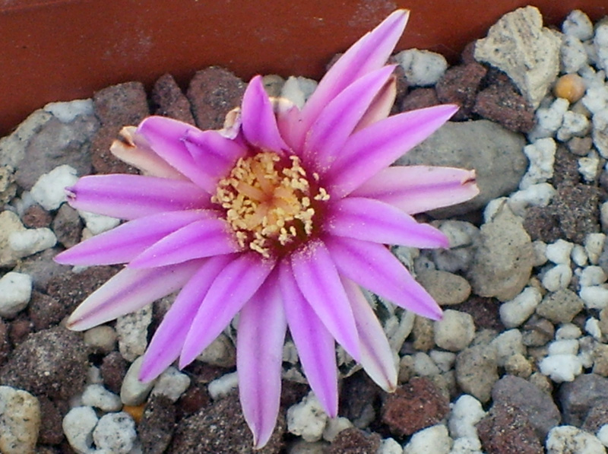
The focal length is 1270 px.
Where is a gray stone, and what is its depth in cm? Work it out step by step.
Location: (475, 155)
Edge pixels: (399, 158), (527, 166)
Apparent span = sqrt((527 - 399)^2 + (166 - 158)^2) = 128 px
True span: about 1.1 cm
Depth = focal length * true span / apparent span = 1270 * 1.1 / 128 = 10.9 cm
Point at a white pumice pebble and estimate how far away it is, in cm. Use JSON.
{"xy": [422, 66], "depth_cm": 11.7}
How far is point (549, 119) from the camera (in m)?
0.11
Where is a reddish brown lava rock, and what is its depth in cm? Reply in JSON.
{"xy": [222, 431], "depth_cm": 10.2}
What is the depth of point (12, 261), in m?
0.11
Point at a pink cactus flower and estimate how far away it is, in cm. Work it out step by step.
Location: (274, 229)
Edge pixels: (77, 329), (457, 107)
Apparent span = sqrt((457 - 77)^2 + (329 - 107)^2) = 440 px
True span: about 3.0 cm
Depth = focal length * true span / apparent span = 1270 * 3.0 / 440 = 8.7 cm
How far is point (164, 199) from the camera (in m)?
0.09
